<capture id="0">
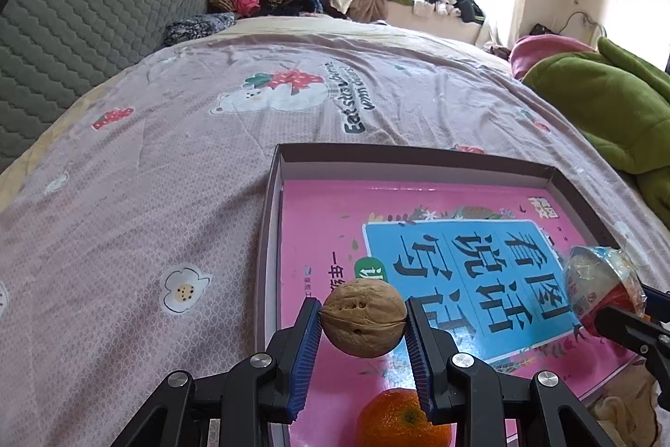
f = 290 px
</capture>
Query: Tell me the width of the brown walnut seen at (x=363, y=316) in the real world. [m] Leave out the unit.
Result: 0.033
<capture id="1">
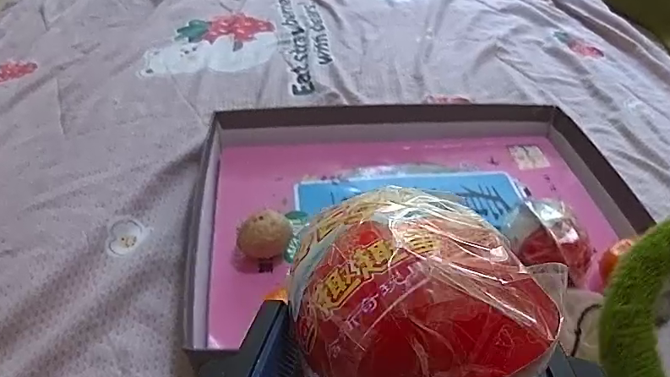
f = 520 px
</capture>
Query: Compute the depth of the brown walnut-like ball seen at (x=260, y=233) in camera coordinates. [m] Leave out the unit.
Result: 0.305
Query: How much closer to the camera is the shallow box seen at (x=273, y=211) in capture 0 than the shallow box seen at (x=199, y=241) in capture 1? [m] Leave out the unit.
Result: 0.125
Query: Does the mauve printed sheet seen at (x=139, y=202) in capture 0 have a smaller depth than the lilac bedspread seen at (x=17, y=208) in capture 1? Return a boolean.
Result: true
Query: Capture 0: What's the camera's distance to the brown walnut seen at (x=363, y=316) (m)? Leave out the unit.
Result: 0.102
